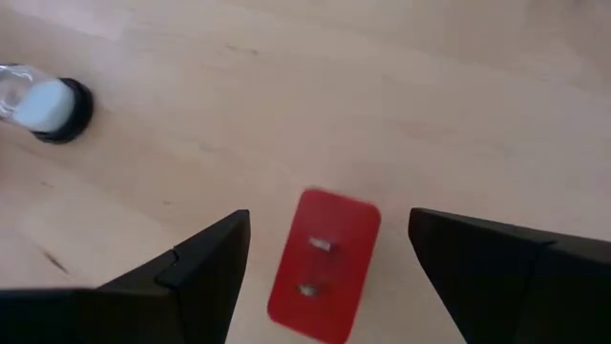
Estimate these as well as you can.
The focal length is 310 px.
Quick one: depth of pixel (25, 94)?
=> 184 millimeters
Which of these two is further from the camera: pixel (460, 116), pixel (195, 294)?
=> pixel (460, 116)
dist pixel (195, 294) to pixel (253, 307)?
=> 98 millimeters
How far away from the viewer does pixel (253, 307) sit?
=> 155 millimeters
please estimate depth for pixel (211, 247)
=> 75 millimeters
